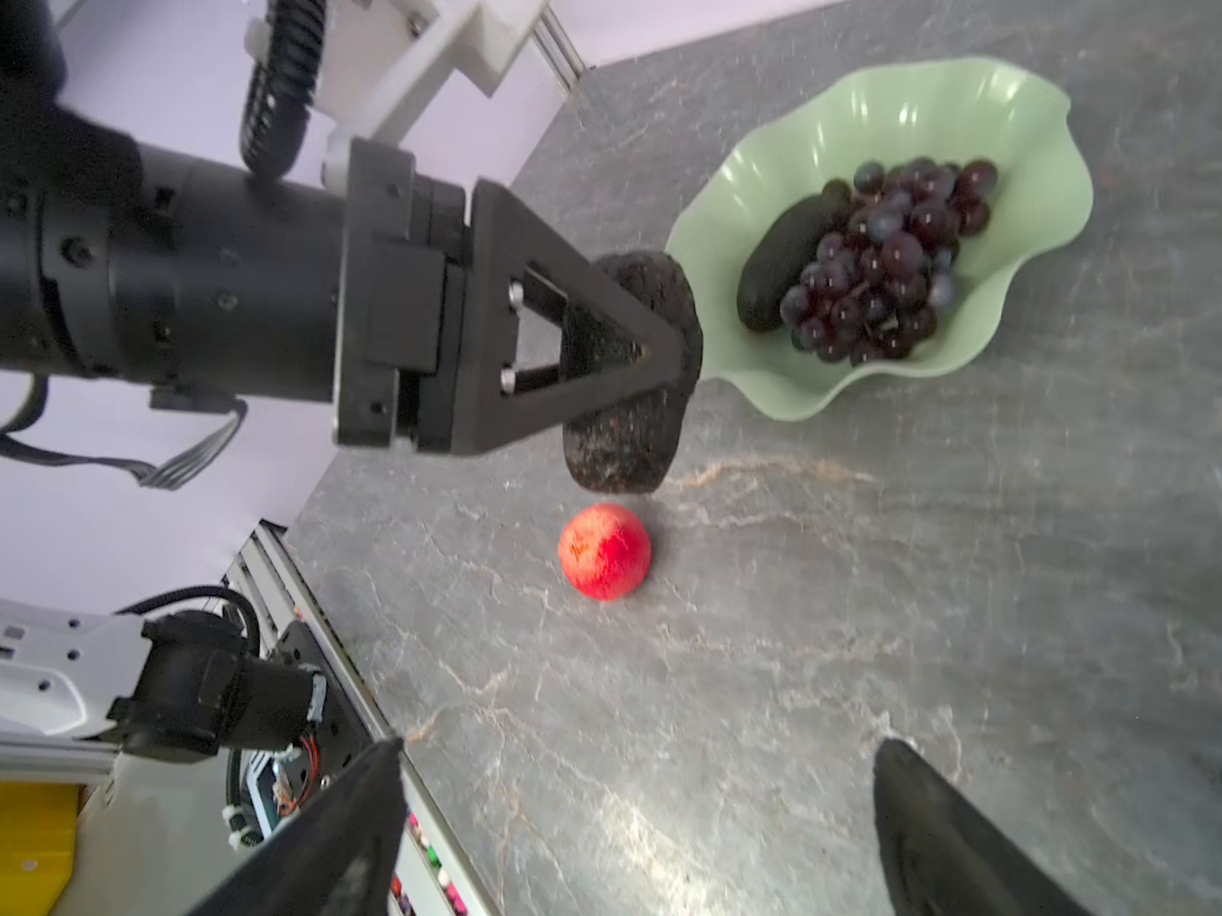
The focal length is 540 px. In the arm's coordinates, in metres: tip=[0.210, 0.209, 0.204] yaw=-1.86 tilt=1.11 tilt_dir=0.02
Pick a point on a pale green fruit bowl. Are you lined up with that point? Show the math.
Pale green fruit bowl: at (968, 108)
Spot straight below the gripper: (867, 799)
Gap right in the image ≈ 0.133 m
Gap up in the image ≈ 0.307 m
Image right, in the arm's axes = (cos(yaw), sin(yaw)) = (cos(-1.86), sin(-1.86)) = (-0.285, -0.958)
Image up, in the arm's axes = (-sin(yaw), cos(yaw)) = (0.958, -0.285)
Move = gap right · image right + gap up · image up = 0.133 · (-0.285, -0.958) + 0.307 · (0.958, -0.285) = (0.256, -0.215) m
New position = tip + move = (0.210, 0.209) + (0.256, -0.215) = (0.466, -0.006) m
Distance to move = √(0.256² + (-0.215)²) = 0.334 m
Lined up (within 0.02 m)? 0.334 ≥ 0.02, so no
